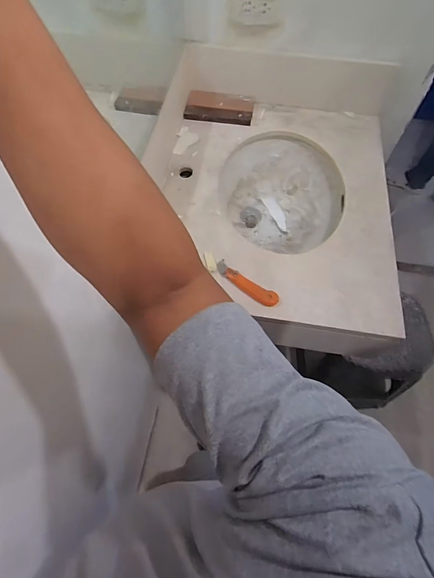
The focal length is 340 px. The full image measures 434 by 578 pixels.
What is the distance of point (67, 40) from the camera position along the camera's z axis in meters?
0.956

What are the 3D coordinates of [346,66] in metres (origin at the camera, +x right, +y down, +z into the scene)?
(0.354, -0.608, 0.907)

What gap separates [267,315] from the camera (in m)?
0.716

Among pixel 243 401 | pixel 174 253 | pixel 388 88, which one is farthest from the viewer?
pixel 388 88

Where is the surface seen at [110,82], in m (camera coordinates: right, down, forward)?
(-0.323, -0.628, 1.006)

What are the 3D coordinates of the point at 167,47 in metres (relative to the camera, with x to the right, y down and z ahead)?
(-0.137, -0.662, 0.906)

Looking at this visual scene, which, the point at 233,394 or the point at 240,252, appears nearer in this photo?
the point at 233,394

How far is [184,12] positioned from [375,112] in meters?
0.658

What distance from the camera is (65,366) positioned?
552 millimetres

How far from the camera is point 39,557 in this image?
0.563 metres

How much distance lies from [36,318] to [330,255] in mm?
618

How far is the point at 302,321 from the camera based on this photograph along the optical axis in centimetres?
71.4

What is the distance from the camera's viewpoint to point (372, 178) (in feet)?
2.860

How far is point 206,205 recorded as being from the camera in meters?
0.845

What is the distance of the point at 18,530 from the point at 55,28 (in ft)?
3.883

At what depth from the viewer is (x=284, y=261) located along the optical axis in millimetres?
749

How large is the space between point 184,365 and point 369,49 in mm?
1026

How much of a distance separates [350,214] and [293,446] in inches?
28.69

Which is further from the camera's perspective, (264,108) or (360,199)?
(264,108)

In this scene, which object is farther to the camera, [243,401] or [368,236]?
[368,236]

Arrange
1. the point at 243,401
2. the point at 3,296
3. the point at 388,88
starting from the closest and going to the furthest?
the point at 243,401 < the point at 3,296 < the point at 388,88

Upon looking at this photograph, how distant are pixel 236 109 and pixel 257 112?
0.213ft

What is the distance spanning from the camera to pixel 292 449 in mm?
204
